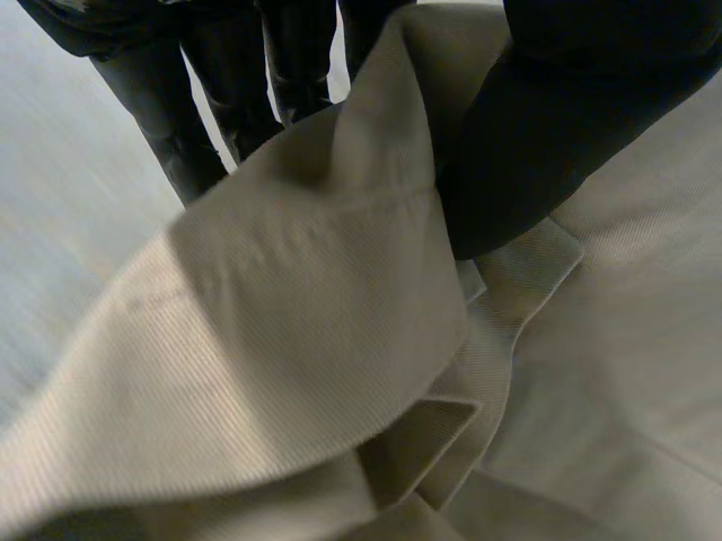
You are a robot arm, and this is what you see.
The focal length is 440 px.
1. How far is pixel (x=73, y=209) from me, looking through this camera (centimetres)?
60.6
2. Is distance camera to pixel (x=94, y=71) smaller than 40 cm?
Nope
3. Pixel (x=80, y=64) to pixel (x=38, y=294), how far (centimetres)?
32.5
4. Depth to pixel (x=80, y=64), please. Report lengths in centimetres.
61.3
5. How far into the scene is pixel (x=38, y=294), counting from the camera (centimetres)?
59.5
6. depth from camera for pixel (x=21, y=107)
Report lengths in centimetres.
59.4
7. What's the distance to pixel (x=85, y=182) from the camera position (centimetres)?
61.0
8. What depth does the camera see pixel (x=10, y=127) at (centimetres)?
59.1
